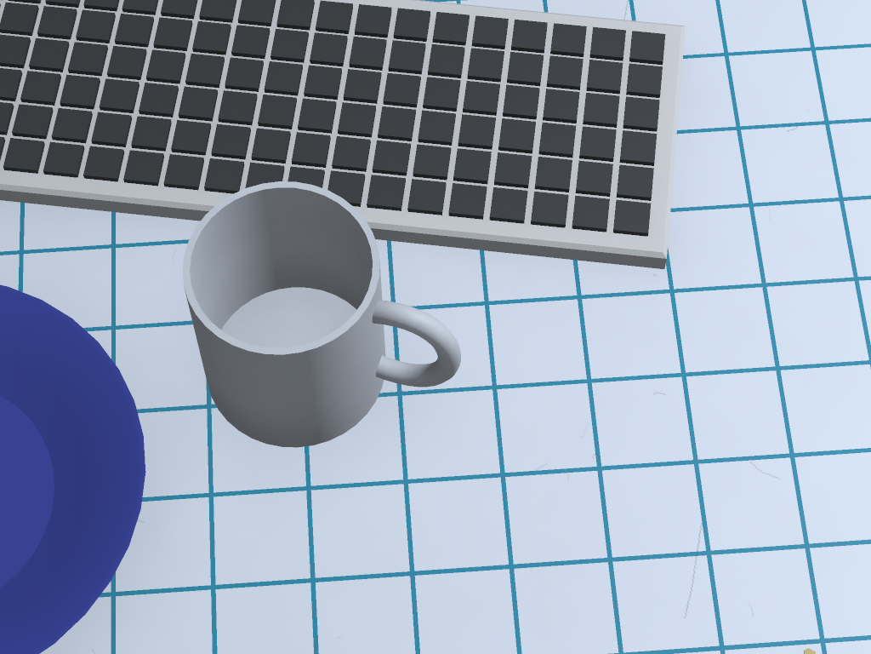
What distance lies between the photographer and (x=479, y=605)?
0.872 m

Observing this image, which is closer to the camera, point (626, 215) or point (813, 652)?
point (813, 652)

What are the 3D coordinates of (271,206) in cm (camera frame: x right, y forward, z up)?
(-7.0, 87.2, 5.1)

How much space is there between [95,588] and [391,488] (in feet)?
0.445

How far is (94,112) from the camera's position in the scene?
3.182 feet

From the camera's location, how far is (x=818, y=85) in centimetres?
99.2

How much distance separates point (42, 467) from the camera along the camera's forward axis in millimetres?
898

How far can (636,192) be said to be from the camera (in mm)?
945

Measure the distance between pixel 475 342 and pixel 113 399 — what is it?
164mm

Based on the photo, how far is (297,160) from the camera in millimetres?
954

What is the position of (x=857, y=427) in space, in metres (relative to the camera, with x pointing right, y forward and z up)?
(0.188, 0.909, -0.044)

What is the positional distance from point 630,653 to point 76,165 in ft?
1.117

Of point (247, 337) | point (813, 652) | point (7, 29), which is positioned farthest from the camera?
point (7, 29)

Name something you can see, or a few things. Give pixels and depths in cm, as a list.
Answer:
- mug [296, 295]: 93.6 cm

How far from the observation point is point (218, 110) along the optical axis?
3.183ft

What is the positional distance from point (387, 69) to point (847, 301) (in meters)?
0.243

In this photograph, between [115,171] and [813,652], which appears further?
[115,171]

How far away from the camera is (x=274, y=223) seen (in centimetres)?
88.5
